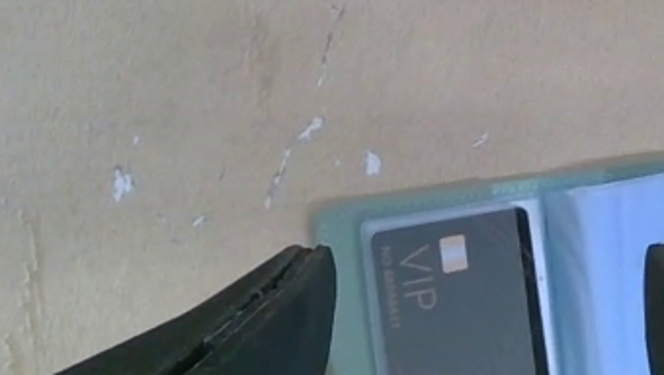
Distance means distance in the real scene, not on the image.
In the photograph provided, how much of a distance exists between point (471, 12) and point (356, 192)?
7.0 cm

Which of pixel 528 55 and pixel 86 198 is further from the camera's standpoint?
pixel 528 55

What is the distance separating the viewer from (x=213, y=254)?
0.840 ft

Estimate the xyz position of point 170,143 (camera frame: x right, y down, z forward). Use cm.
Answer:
(-4.3, -1.3, 25.3)

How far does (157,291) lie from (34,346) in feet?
0.11

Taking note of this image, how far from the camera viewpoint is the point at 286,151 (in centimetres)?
26.0

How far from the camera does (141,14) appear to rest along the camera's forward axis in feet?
0.82

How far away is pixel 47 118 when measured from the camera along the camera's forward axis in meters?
0.25

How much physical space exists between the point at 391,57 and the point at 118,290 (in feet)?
0.34

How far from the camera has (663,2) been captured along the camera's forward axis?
288 millimetres

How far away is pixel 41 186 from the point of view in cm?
24.6

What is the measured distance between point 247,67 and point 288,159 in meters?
0.03

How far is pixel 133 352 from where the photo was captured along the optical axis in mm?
100

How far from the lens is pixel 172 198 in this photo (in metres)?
0.25

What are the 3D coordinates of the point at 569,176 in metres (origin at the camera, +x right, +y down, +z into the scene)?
(0.081, -0.003, 0.278)
